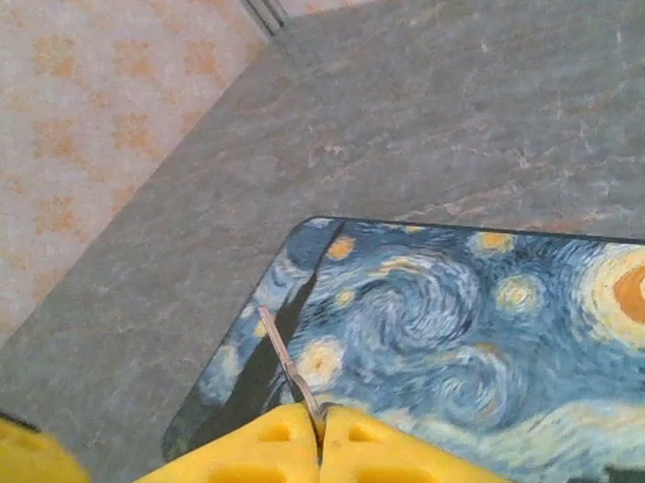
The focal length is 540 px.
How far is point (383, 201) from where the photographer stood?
0.360 meters

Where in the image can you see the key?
(284, 359)

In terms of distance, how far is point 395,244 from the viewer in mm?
215

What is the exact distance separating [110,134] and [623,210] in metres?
0.611

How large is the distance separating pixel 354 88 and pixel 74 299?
0.354 m

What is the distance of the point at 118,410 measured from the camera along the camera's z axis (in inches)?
15.23

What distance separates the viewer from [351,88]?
48.9cm

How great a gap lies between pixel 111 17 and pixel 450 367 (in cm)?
65.6

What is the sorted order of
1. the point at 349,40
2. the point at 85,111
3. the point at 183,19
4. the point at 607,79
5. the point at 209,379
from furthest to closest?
the point at 183,19 → the point at 85,111 → the point at 349,40 → the point at 607,79 → the point at 209,379

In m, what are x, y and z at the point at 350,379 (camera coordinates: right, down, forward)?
(0.010, 0.048, 0.186)

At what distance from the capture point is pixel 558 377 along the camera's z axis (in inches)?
5.74

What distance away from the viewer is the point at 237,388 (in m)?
0.217

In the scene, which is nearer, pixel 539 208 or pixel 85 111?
pixel 539 208

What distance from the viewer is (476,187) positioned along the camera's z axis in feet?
1.046

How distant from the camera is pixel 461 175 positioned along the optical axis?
13.10 inches

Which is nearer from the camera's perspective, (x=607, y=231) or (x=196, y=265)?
(x=607, y=231)

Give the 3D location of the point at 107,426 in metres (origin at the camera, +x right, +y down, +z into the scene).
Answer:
(-0.154, 0.132, 0.381)

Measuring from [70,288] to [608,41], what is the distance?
1.775ft
